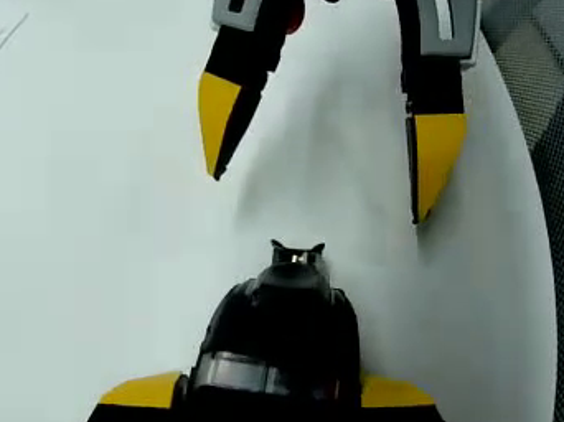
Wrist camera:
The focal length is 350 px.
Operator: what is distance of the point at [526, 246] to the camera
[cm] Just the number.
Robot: 17.9
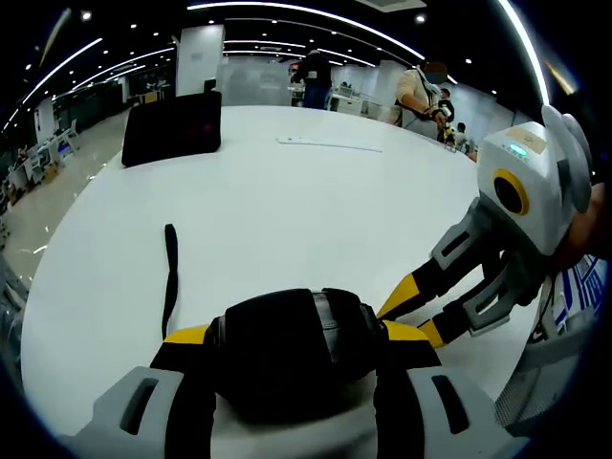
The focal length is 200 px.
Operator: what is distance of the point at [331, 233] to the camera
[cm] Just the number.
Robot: 24.3
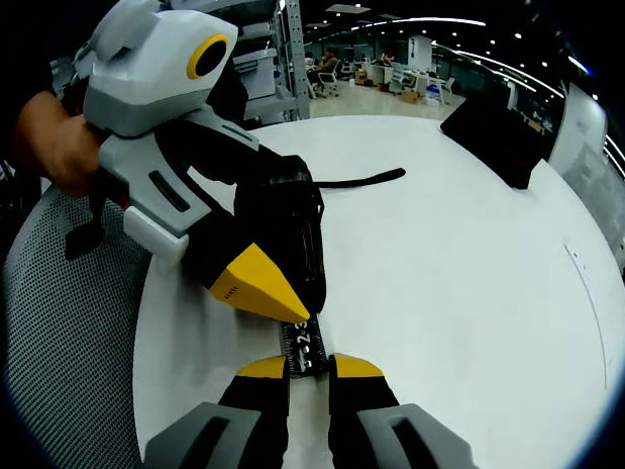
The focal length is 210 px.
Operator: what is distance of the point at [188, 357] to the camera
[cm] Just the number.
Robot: 12.4
